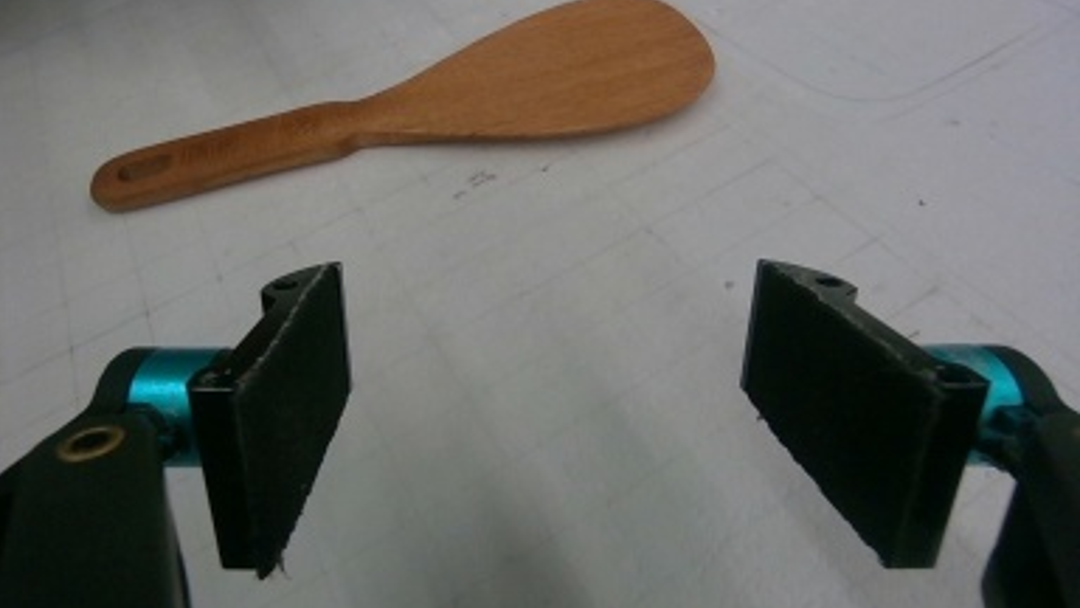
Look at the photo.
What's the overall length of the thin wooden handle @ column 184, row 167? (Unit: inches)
3.8 in
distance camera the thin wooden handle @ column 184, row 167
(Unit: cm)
21.1 cm
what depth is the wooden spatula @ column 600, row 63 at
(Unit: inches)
8.6 in
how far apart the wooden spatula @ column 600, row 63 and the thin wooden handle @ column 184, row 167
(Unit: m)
0.151 m
